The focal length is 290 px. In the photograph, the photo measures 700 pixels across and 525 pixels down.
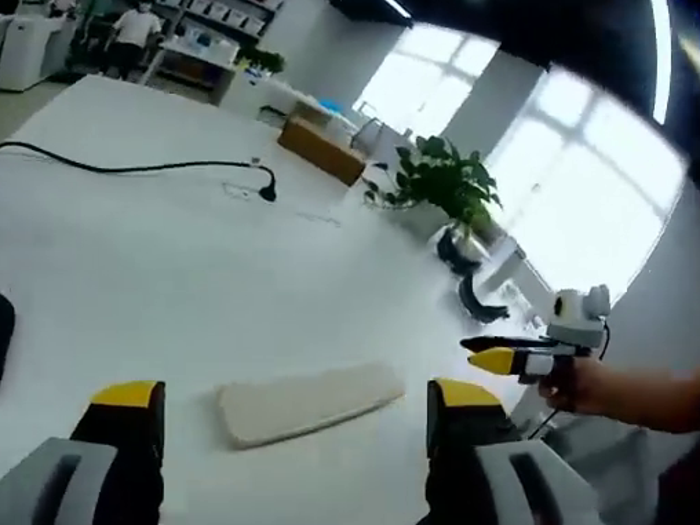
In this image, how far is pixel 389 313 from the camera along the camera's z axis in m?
0.512

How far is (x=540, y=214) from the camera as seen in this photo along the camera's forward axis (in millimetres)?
2154

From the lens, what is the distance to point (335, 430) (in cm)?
27.3

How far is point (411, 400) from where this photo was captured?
37.4 cm

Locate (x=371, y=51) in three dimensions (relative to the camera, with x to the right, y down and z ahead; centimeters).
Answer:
(51.1, -367.9, 418.0)

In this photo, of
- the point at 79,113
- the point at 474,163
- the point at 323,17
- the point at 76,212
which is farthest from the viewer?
the point at 323,17

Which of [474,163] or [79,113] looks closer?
[79,113]

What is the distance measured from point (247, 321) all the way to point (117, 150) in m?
0.395

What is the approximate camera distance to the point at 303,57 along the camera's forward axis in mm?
4658

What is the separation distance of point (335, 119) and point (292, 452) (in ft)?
11.925

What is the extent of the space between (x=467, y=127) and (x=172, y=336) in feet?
10.716

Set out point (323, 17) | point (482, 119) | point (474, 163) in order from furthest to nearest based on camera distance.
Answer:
point (323, 17)
point (482, 119)
point (474, 163)

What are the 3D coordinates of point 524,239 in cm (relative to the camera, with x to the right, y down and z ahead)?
(155.3, -18.7, 225.1)

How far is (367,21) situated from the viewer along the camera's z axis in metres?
4.353

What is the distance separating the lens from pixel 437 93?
3202mm

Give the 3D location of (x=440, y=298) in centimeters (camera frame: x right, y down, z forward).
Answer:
(23.1, 9.1, 71.7)

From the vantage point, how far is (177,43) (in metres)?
2.002

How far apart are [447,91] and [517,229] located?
2001mm

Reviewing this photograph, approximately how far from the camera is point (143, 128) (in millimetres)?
469

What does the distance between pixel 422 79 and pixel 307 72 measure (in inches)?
106.44

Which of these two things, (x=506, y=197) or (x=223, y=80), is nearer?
(x=506, y=197)

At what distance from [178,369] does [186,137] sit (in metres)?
0.559
